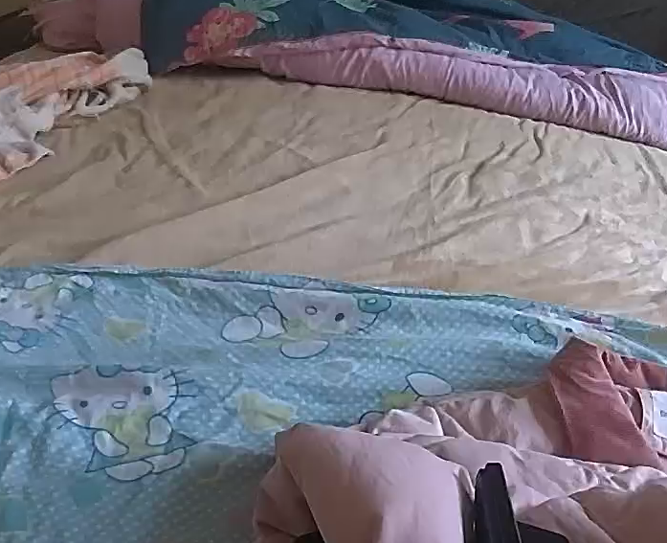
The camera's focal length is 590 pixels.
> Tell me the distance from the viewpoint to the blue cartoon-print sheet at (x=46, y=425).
34.9 cm
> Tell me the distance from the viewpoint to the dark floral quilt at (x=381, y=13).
106.8 cm
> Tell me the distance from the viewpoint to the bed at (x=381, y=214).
64.2 cm
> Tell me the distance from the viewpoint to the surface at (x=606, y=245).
64.0 cm
